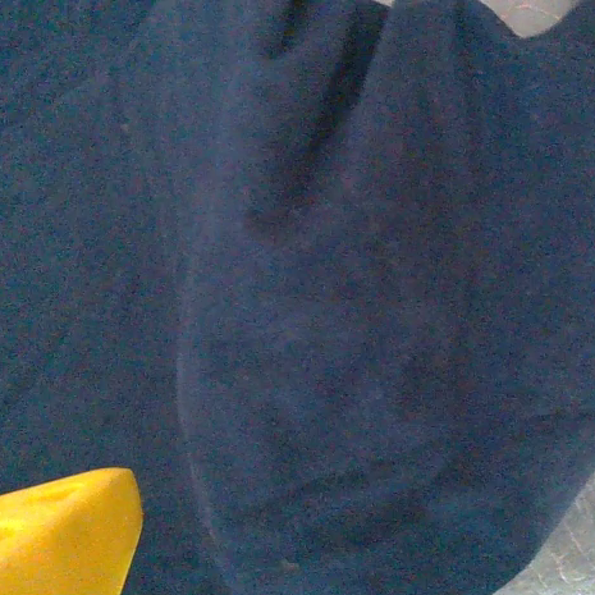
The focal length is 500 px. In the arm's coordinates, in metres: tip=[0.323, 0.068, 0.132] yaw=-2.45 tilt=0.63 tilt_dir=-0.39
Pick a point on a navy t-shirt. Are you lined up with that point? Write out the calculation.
Navy t-shirt: at (273, 278)
Going straight down, the gripper lands at: (458, 421)
Error right in the image ≈ -0.065 m
Error up in the image ≈ 0.054 m
Image right, in the arm's axes = (cos(yaw), sin(yaw)) = (cos(-2.45), sin(-2.45)) = (-0.770, -0.638)
Image up, in the arm's axes = (-sin(yaw), cos(yaw)) = (0.638, -0.770)
Move = error right × image right + error up × image up = -0.065 × (-0.770, -0.638) + 0.054 × (0.638, -0.770) = (0.085, 0.000) m
Goal = tip + move = (0.323, 0.068) + (0.085, 0.000) = (0.408, 0.068) m
Length of the move = √(0.085² + 0.000²) = 0.085 m
Lined up (within 0.02 m)? 0.085 ≥ 0.02, so no
